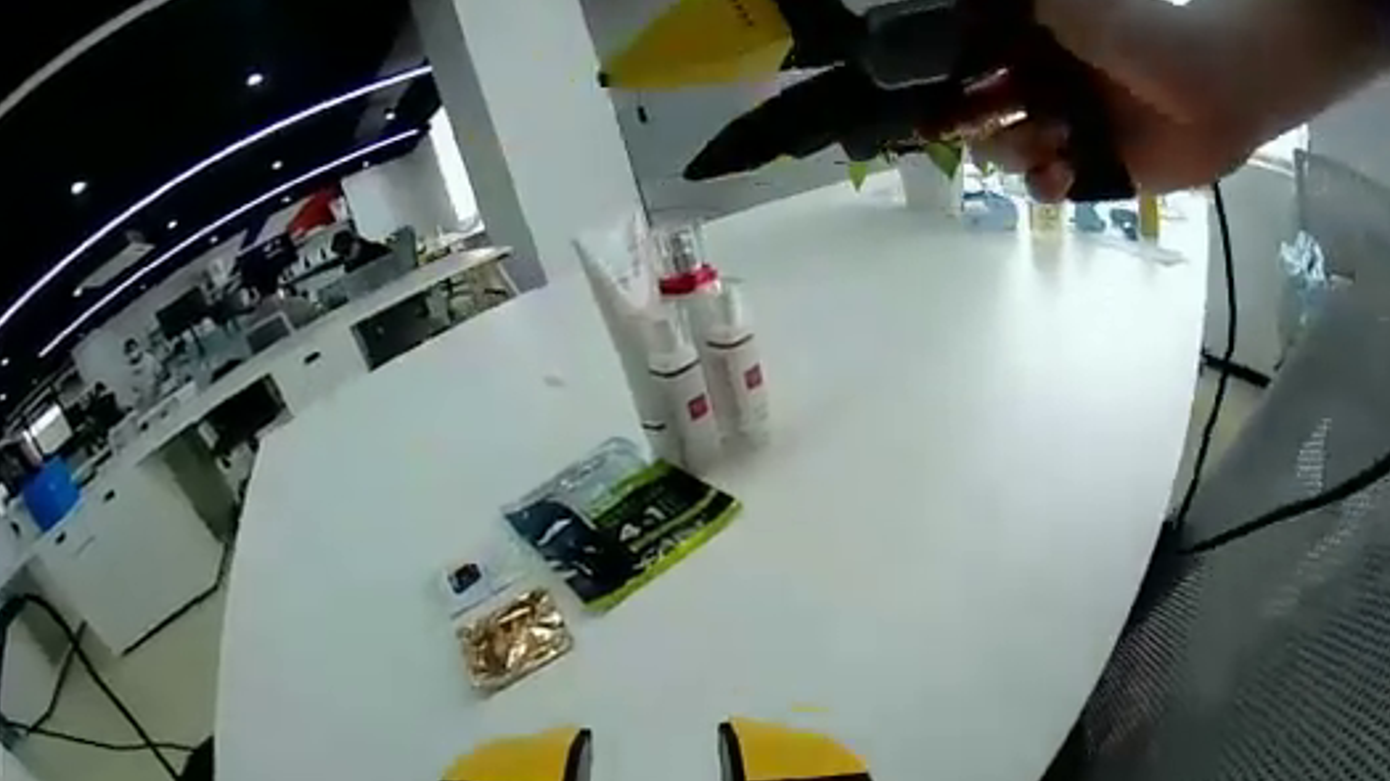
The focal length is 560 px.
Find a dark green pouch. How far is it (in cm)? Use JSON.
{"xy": [623, 522], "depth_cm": 37.2}
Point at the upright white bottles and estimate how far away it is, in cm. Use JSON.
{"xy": [697, 401], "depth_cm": 37.4}
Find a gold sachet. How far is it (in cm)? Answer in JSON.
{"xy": [512, 636], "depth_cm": 31.2}
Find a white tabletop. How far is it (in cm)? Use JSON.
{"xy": [941, 517], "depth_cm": 29.5}
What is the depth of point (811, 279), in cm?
71.8
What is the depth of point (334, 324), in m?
2.220
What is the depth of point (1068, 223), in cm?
68.2
